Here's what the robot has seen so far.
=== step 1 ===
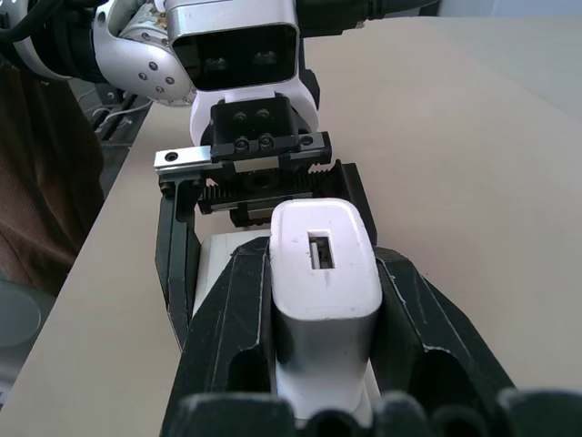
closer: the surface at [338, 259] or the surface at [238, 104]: the surface at [338, 259]
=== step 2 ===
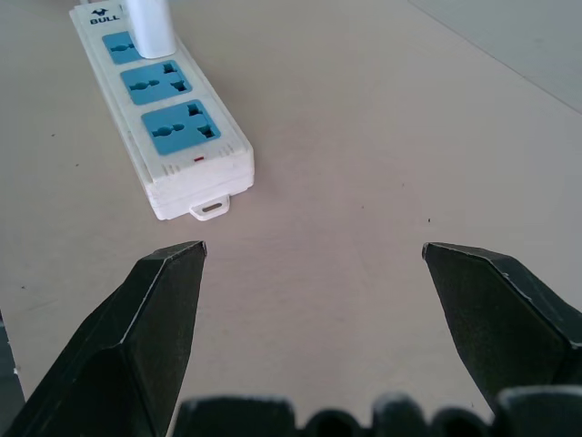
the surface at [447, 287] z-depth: 91 millimeters
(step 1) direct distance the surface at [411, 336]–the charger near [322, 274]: 22 millimeters
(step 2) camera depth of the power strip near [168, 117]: 192 millimeters
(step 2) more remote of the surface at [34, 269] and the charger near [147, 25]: the charger near [147, 25]
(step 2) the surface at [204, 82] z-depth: 212 millimeters
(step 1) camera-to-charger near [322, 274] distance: 76 millimeters
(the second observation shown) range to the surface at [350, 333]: 175 millimeters
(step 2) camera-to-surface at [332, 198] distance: 219 millimeters
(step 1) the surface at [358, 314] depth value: 70 millimeters
